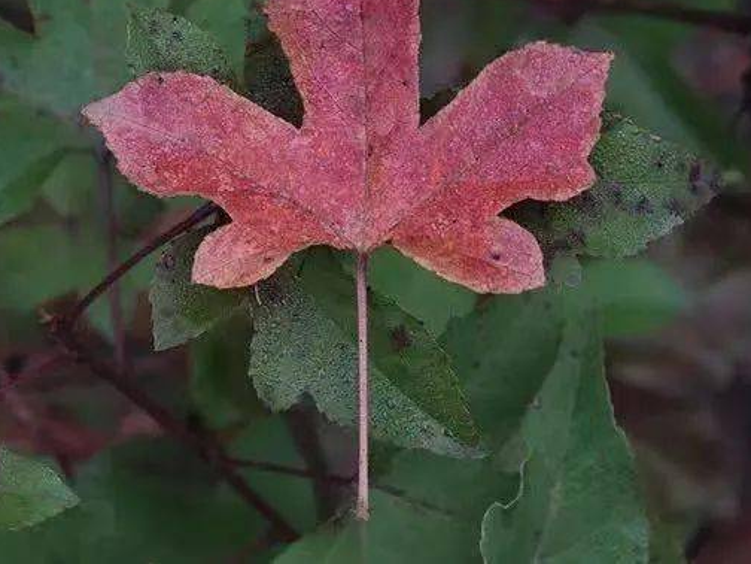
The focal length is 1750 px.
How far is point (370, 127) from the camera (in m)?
0.268
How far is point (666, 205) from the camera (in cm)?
27.0
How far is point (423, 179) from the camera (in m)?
0.271
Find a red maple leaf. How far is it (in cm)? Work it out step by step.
Pixel: (362, 124)
Endpoints: (90, 106), (590, 142)
Size in the image = √((590 - 90)² + (142 - 106)²) = 501 px
Actual size ≈ 7.6 cm
Depth = focal length · actual size / size in the image = 1750 · 7.6 / 501 = 26.5 cm
